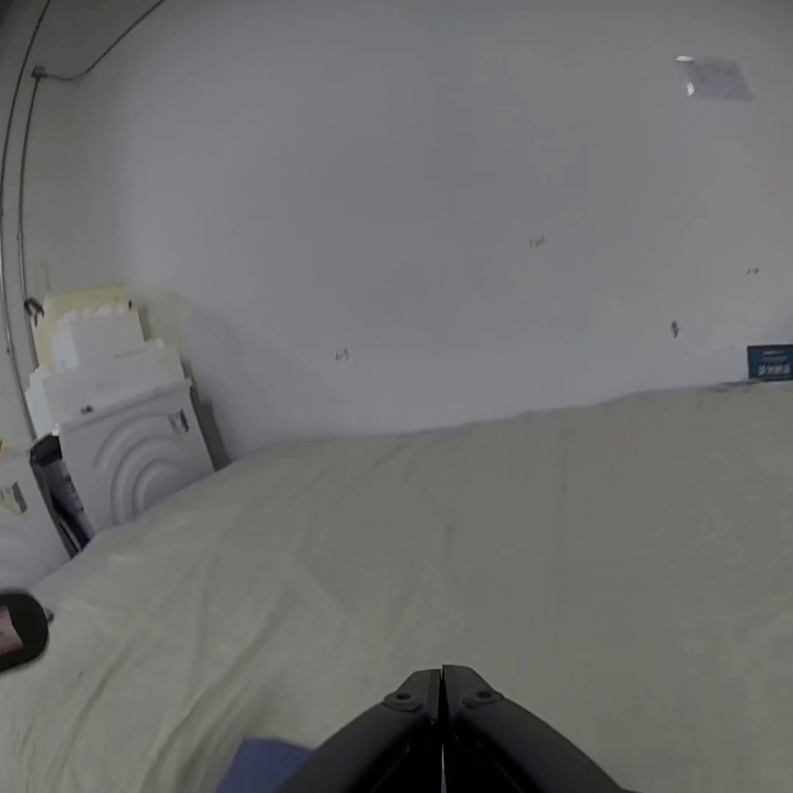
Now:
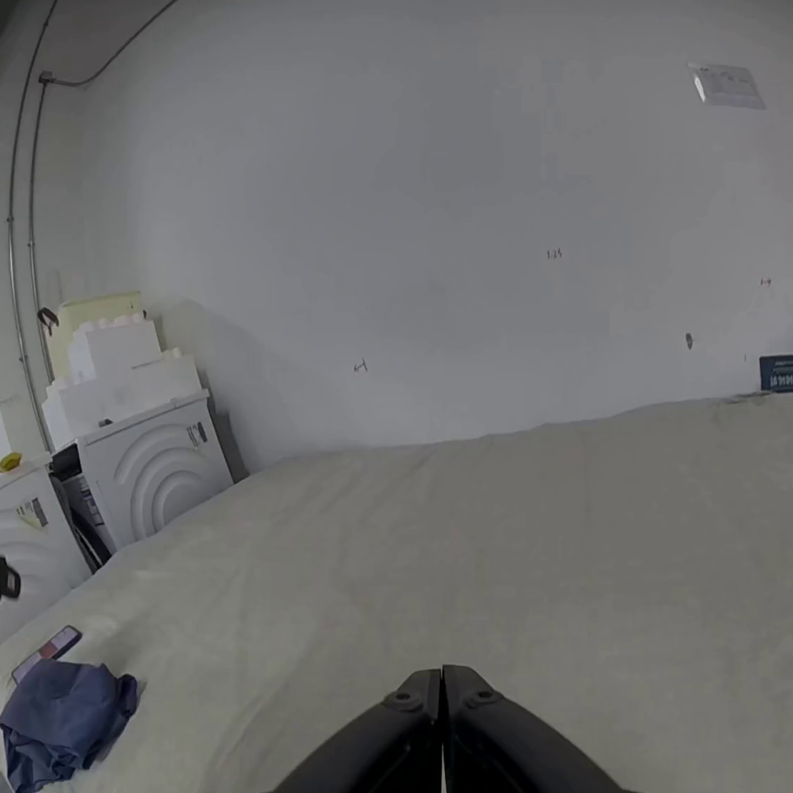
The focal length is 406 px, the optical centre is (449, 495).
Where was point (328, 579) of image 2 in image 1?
[297, 560]
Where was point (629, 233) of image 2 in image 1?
[615, 221]
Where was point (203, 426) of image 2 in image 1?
[185, 414]
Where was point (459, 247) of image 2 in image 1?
[443, 234]
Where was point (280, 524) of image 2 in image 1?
[255, 509]
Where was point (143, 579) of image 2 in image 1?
[118, 565]
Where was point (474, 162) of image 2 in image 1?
[460, 150]
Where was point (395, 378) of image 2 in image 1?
[377, 367]
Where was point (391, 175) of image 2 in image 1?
[376, 163]
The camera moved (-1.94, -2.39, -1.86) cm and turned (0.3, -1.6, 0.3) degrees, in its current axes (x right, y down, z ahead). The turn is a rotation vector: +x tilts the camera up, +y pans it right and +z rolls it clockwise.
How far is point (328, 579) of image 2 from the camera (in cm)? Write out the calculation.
Same point in image 1: (297, 560)
Lens distortion: too large to triangulate
Depth by eye ≈ 53.2 cm
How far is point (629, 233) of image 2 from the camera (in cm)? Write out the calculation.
Same point in image 1: (615, 221)
Lens distortion: too large to triangulate
Depth by eye ≈ 86.6 cm
